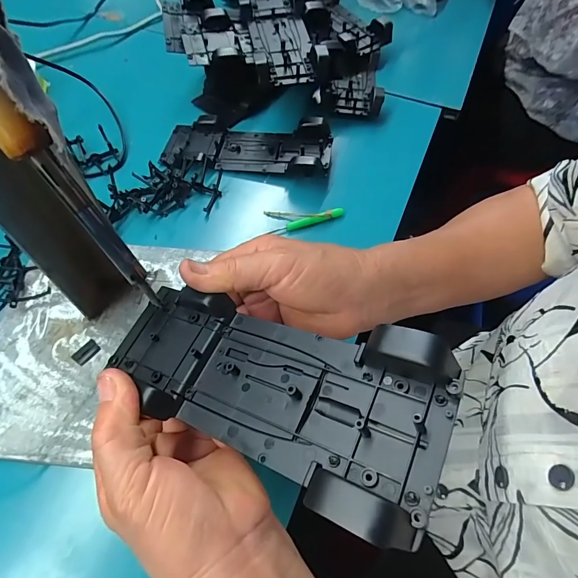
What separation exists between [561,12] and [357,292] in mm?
707

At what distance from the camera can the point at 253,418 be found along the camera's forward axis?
0.184 m

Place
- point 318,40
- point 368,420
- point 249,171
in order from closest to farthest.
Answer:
point 368,420 < point 249,171 < point 318,40

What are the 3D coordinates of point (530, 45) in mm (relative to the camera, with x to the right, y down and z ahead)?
(441, -445, 683)

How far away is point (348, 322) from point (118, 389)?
0.139 m

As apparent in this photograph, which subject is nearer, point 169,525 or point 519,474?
point 169,525

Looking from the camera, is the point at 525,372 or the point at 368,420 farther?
the point at 525,372

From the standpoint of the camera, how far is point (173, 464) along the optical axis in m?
0.187

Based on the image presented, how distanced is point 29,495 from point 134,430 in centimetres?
15.1

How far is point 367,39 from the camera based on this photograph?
21.26 inches

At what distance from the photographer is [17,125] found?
0.164 meters

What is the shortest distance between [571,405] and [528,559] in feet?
0.320

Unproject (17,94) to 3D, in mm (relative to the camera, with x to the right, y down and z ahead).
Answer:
(-115, -82, 158)

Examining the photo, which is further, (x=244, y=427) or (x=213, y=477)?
(x=213, y=477)

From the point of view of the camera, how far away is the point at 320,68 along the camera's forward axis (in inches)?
16.87

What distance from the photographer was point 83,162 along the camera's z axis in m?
0.424

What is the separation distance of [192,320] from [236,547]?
0.397 ft

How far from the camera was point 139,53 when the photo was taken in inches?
21.55

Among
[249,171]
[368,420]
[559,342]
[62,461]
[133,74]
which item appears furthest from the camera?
[133,74]

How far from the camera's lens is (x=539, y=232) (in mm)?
298

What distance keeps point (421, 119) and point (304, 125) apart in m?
0.180

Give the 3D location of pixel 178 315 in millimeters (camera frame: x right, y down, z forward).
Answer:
(-70, 17, 239)

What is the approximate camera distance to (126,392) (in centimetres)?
19.0
